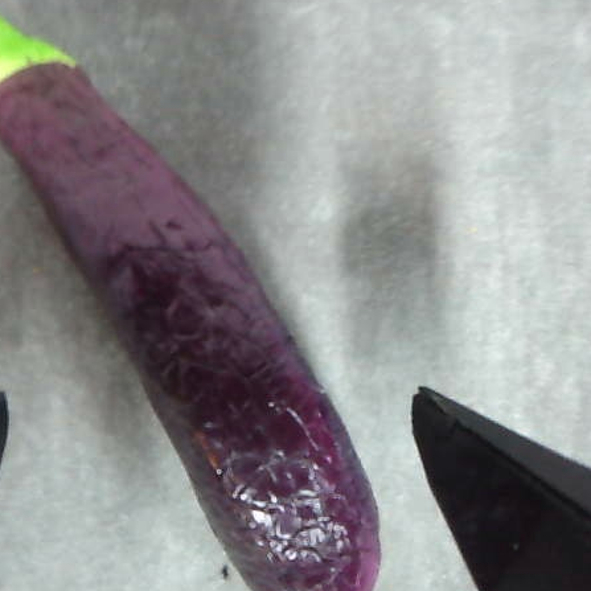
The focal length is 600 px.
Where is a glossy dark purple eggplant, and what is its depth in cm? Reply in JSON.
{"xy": [262, 443], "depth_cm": 13.6}
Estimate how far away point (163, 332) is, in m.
0.138
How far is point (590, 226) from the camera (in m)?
0.201
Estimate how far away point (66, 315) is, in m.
0.162
